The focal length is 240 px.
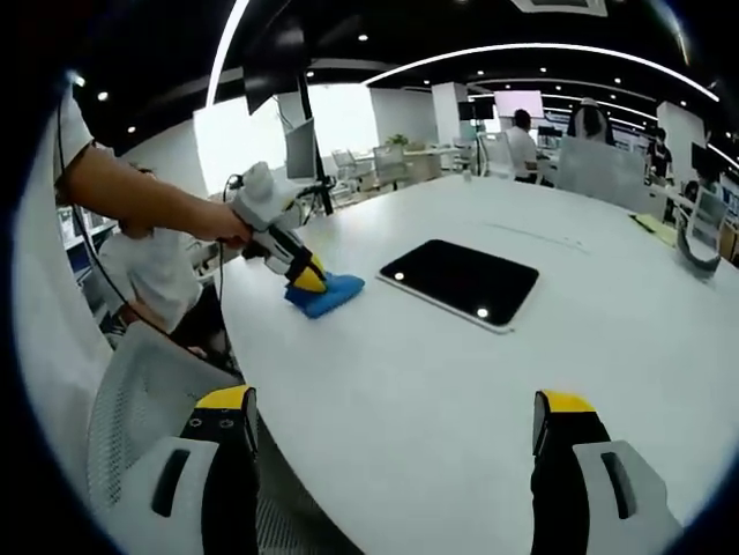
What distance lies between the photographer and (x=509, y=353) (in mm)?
230

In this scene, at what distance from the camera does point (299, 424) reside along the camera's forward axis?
0.196m

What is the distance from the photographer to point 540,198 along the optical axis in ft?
2.293

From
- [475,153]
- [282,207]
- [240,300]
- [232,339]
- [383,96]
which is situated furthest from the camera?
[383,96]

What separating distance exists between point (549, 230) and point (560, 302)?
0.926ft

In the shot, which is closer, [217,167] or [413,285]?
[413,285]

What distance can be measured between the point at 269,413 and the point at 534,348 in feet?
0.966

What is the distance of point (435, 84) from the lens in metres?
4.358

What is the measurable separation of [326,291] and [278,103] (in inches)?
192.78

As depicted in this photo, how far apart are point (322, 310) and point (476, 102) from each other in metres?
4.458

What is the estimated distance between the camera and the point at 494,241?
457 mm

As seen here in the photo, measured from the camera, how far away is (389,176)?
152.98 inches

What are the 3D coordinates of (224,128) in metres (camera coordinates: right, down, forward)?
(-2.773, -2.689, 2.995)

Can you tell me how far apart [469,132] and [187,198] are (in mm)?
5139

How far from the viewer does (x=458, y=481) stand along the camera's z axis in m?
0.132

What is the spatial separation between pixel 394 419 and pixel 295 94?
5350mm

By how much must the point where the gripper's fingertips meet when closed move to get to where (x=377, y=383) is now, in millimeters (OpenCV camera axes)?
(-16, 48, 104)

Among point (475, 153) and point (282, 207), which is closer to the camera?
point (282, 207)

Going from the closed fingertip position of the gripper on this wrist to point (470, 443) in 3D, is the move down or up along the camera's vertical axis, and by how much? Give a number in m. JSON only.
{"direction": "down", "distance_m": 0.079}

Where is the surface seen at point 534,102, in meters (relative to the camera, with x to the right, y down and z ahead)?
(1.865, -2.190, 1.922)

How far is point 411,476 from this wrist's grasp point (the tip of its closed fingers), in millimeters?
99

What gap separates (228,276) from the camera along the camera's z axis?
21.11 inches

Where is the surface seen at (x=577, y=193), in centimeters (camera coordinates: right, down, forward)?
(92.1, -41.1, 81.0)

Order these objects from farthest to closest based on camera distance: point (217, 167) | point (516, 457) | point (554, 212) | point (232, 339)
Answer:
point (217, 167)
point (554, 212)
point (232, 339)
point (516, 457)

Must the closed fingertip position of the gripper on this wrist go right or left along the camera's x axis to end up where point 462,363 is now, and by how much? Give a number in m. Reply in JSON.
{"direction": "right", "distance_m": 0.072}

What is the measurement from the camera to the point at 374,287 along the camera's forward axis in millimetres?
386

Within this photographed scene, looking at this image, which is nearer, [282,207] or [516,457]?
[516,457]
